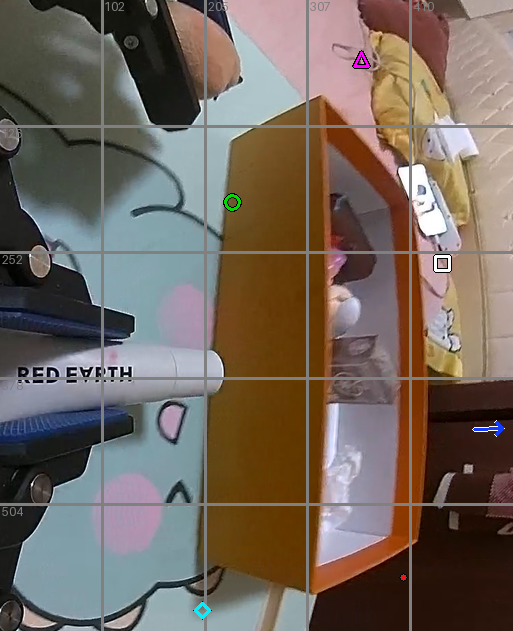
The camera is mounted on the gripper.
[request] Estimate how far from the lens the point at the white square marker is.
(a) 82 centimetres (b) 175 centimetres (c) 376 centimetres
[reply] (a)
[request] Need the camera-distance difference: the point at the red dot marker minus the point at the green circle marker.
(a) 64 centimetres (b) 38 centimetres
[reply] (b)
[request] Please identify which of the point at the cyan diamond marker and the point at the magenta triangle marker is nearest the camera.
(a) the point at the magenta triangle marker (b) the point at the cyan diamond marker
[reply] (b)
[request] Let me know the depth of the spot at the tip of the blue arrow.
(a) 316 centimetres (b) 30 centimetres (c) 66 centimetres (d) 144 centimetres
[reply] (c)
